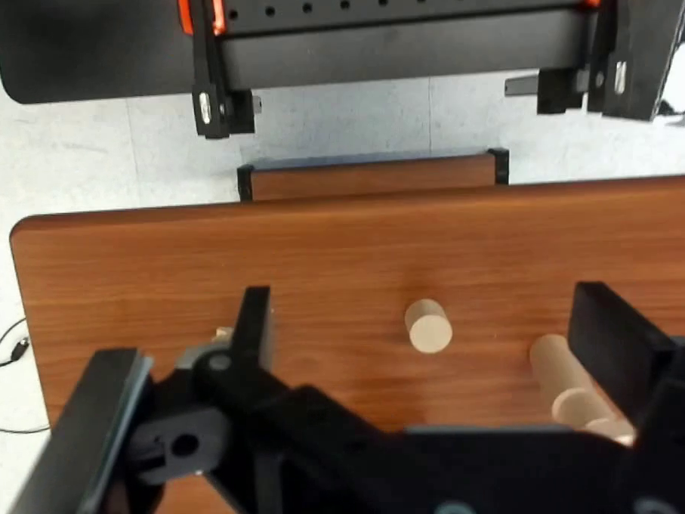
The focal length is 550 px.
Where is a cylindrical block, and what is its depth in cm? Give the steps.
Location: (426, 320)
Endpoints: (419, 300), (437, 351)
Size in the image = √((437 − 419)² + (351 − 300)²) = 54 px
Physical size ≈ 3.8 cm
Depth = focal length × physical size ÷ size in the image = 550 × 3.8 ÷ 54 = 38.7 cm
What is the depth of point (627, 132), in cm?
108.1
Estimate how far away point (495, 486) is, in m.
0.08
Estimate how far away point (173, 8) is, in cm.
37.1
